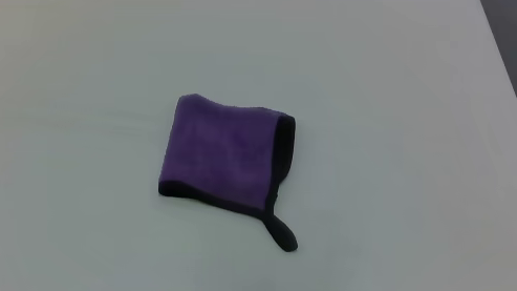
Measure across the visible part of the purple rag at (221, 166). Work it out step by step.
Physical size ≈ 11.0 cm
Edge pixels: (165, 153), (281, 181)
Size in pixels = √((281 − 165)² + (181 − 153)²) = 119 px
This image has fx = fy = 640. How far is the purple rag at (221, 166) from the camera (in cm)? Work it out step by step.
Depth = focal length × physical size / size in pixels = 640 × 11.0 / 119 = 59.2 cm
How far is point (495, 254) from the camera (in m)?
0.56
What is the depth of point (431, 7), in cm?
73.5
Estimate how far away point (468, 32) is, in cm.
71.3
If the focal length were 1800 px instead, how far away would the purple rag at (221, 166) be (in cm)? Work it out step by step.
Depth = focal length × physical size / size in pixels = 1800 × 11.0 / 119 = 166.4 cm
